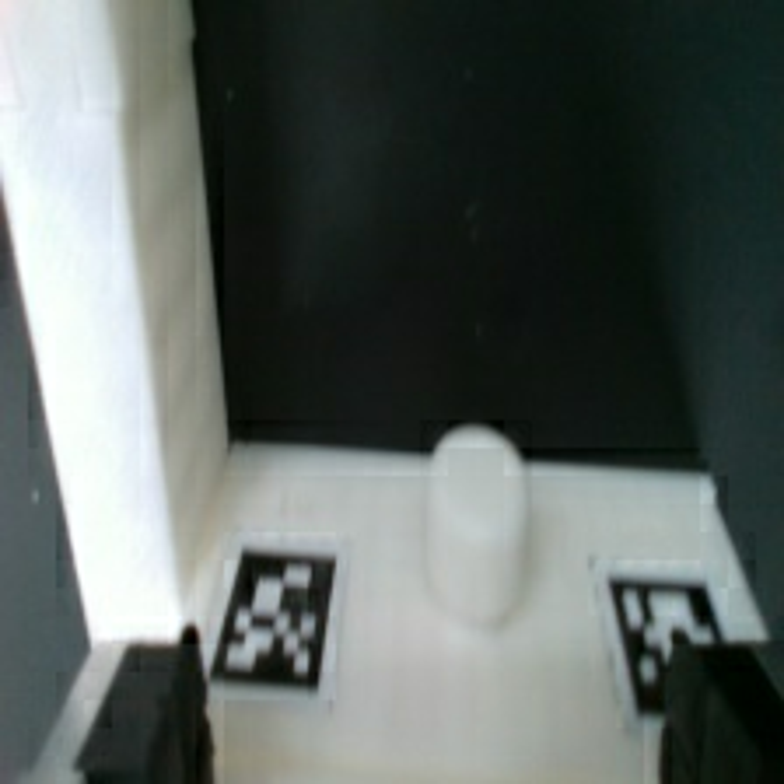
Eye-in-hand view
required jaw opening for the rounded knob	0.7 inches
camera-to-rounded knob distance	4.0 inches
